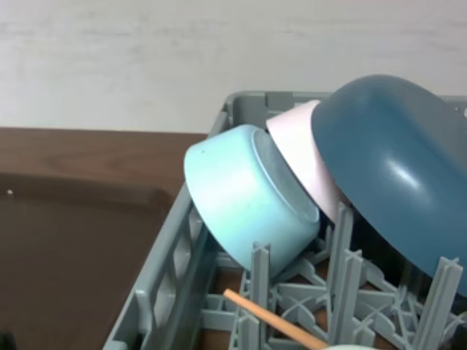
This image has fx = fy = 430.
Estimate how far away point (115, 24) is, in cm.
56.8
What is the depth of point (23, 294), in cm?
35.4
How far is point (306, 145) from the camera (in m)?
0.330
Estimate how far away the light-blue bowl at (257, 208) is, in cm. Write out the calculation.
True size: about 10.6 cm
Edge pixels: (210, 139), (291, 260)
Apparent size = sqrt((291 - 210)^2 + (260 - 139)^2) = 146 px
Depth = focal length * true size / apparent size = 430 * 10.6 / 146 = 31.2 cm
